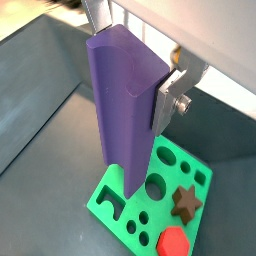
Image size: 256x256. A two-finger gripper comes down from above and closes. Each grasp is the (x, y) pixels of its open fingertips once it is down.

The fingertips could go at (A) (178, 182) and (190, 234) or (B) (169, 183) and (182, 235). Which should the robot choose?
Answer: A

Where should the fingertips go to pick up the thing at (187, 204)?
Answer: [[171, 186], [195, 224]]

